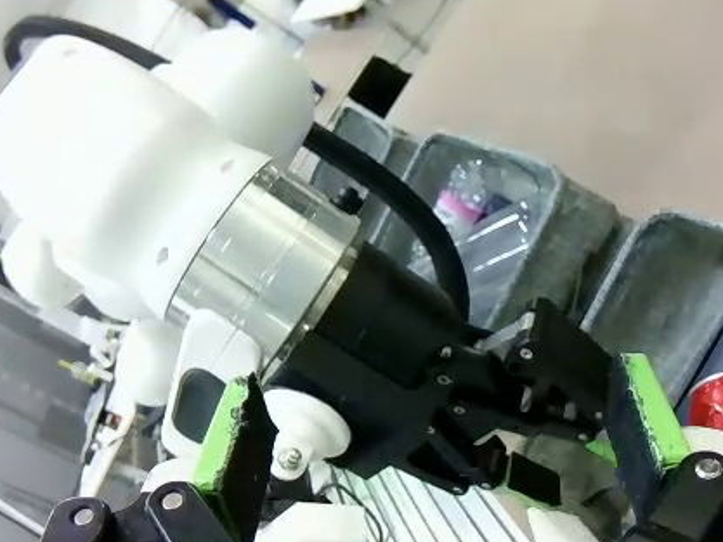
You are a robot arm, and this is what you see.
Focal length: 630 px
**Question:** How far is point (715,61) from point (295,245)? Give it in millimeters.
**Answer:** 532 mm

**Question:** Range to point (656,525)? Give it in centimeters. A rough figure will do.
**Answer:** 8 cm

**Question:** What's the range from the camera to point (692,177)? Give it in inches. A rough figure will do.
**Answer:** 21 in

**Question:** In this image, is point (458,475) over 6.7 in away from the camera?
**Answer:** yes

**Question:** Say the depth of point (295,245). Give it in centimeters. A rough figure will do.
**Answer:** 22 cm

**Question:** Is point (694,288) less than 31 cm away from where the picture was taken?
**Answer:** no

